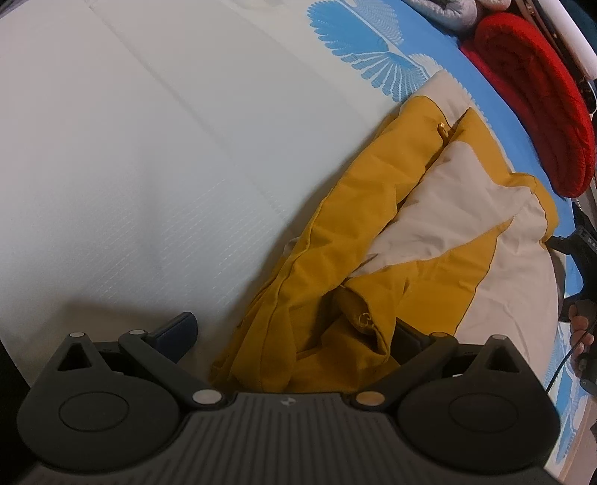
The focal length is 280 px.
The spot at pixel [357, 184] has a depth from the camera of 167mm.
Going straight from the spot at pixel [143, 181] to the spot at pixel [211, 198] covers 48mm.
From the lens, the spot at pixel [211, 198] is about 176mm away.
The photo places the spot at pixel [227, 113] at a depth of 195mm.
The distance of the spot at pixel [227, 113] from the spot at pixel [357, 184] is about 115mm.
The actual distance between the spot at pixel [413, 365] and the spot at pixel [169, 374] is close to 73mm.
